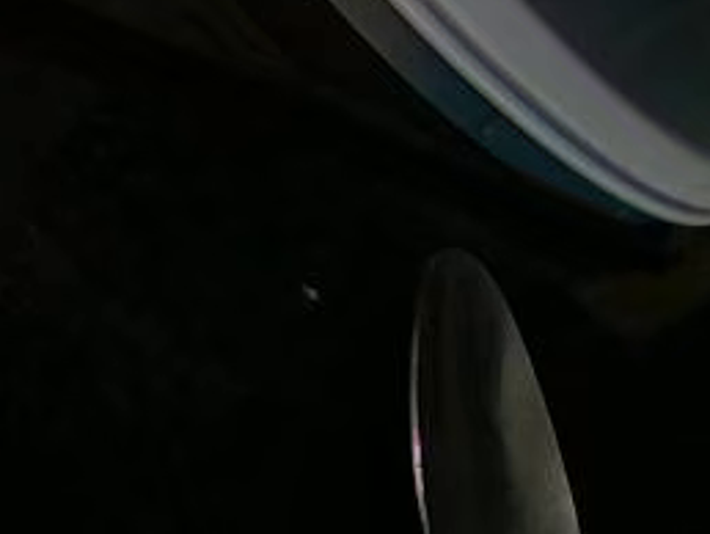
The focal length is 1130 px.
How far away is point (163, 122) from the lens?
7.18 inches

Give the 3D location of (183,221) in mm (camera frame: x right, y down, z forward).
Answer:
(-26, -7, 174)

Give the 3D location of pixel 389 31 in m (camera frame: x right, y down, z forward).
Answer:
(0.007, -0.048, 0.236)

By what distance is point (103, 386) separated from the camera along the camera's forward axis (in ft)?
0.416

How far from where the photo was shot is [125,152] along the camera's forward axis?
173 millimetres

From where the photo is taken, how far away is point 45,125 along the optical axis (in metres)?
0.163

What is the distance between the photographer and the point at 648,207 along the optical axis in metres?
0.266

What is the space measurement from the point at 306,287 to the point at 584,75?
133mm

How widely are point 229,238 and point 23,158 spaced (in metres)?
0.034

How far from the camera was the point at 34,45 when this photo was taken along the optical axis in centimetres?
17.0

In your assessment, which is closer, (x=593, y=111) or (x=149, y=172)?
(x=149, y=172)

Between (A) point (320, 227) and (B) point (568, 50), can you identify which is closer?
(A) point (320, 227)

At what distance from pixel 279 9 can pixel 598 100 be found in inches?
3.33

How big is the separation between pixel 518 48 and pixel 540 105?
14 mm

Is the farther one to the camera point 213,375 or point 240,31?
point 240,31

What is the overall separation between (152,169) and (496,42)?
0.095m

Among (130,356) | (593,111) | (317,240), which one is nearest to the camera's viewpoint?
(130,356)

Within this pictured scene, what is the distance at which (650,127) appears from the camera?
286 mm

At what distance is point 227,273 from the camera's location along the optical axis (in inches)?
6.49

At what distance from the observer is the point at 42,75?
6.62 inches

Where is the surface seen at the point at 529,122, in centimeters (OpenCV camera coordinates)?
(3.8, -3.1, 24.6)

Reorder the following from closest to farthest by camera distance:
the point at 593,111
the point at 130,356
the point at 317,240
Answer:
the point at 130,356, the point at 317,240, the point at 593,111
